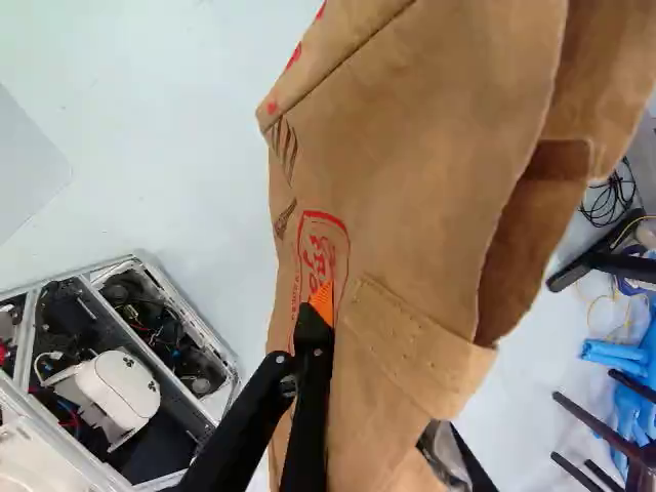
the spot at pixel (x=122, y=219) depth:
80.7 cm
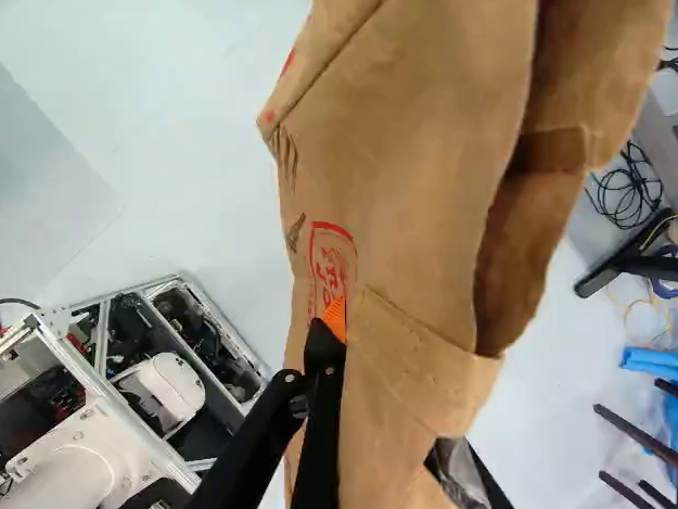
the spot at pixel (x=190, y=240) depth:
100.3 cm
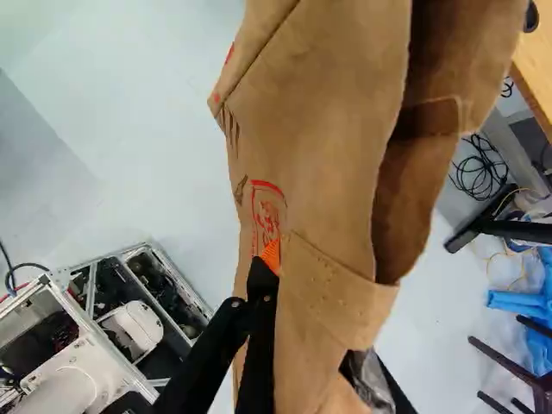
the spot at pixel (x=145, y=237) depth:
105.9 cm
